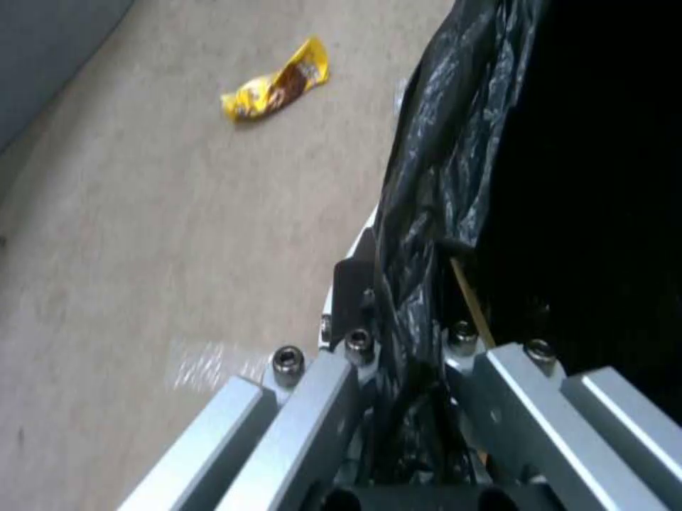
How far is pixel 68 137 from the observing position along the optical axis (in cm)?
62.5

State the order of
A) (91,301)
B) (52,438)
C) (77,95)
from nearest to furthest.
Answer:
1. (52,438)
2. (91,301)
3. (77,95)

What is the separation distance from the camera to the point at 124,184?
1.859ft

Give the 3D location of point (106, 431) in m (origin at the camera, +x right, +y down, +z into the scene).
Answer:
(-0.286, 0.160, 0.417)

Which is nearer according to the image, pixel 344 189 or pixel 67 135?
pixel 344 189

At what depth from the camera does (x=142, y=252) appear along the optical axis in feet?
1.678

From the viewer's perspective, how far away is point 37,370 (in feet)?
1.503

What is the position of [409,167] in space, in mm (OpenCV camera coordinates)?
(24, -23, 118)

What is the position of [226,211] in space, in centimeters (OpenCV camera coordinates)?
(-17.2, -5.1, 52.1)

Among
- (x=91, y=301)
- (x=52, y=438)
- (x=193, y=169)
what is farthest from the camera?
(x=193, y=169)

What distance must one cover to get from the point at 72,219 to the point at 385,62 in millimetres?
556

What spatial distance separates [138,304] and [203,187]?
16.2 centimetres

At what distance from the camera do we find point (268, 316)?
0.448m

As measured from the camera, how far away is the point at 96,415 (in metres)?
0.425

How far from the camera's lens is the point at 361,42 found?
2.065 feet

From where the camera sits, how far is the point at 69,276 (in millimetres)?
510

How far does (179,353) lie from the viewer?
445 mm

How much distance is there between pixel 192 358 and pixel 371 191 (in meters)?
0.295

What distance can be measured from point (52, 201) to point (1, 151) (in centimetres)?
16.6

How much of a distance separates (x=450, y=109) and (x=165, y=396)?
435mm

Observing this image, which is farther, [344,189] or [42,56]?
[42,56]

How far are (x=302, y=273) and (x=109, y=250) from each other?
1.005 feet
